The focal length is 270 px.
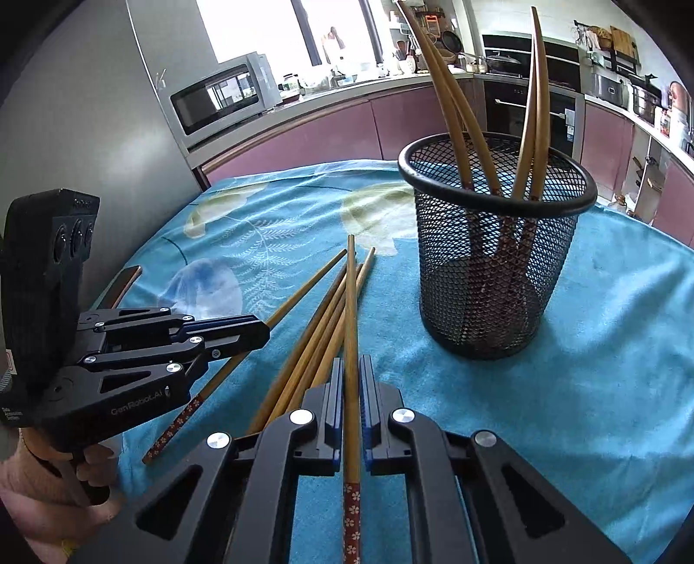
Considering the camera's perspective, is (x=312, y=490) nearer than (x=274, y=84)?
Yes

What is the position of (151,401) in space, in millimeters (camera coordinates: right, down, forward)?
(-78, 40, 79)

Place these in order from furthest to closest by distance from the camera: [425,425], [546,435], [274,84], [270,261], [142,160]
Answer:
[274,84] → [142,160] → [270,261] → [546,435] → [425,425]

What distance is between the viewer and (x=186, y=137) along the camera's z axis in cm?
63.4

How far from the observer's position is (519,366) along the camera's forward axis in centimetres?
12.4

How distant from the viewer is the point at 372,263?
208 mm

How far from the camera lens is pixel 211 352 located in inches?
5.08

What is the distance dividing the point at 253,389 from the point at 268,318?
0.058 meters

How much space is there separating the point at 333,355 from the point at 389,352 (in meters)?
0.033

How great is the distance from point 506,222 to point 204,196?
553 millimetres

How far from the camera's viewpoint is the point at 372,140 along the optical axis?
977 millimetres

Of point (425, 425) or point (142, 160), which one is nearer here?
point (425, 425)

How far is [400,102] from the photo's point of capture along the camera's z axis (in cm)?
99.3

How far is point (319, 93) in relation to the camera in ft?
2.947

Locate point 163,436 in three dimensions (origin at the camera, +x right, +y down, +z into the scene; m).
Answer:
(-0.114, 0.084, 0.119)

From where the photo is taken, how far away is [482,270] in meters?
0.095

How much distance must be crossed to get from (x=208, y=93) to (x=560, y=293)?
101.3 cm

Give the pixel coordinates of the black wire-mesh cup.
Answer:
(495, 269)
